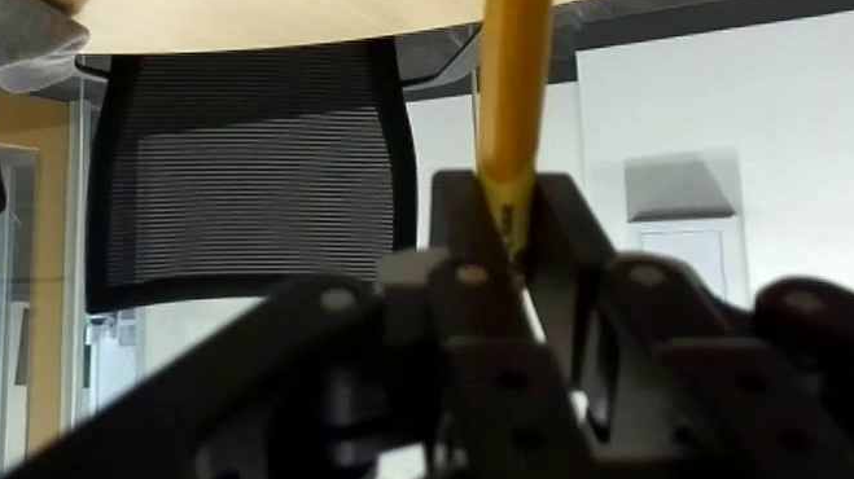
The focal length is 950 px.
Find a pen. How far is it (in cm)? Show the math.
Pixel: (519, 7)
Opposite edges: (482, 24), (551, 31)
Size in pixels = √((551 - 482)² + (31 - 24)²) = 69 px
Actual size ≈ 1.1 cm
Depth = focal length · actual size / size in pixels = 950 · 1.1 / 69 = 15.1 cm
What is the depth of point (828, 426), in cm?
9.1
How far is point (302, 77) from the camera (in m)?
1.38
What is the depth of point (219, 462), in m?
0.10
